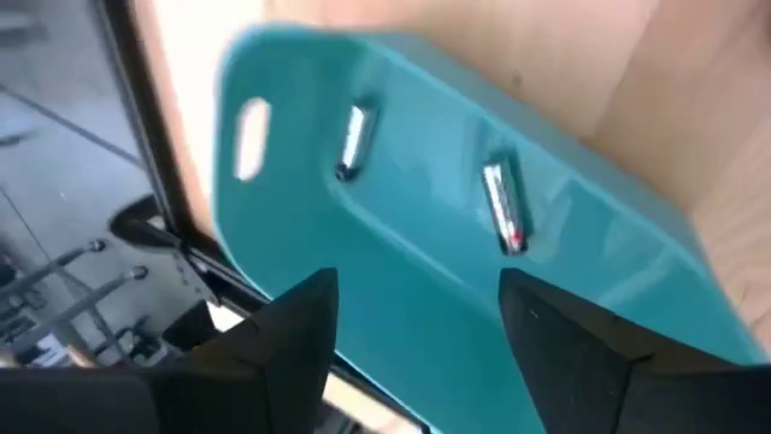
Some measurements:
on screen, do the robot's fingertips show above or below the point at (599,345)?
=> The robot's fingertips appear above the point at (599,345) in the image.
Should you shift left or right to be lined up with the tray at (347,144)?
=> Easy: left.
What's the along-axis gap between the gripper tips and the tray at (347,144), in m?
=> 0.120 meters more.
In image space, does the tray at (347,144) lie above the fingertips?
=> Yes.
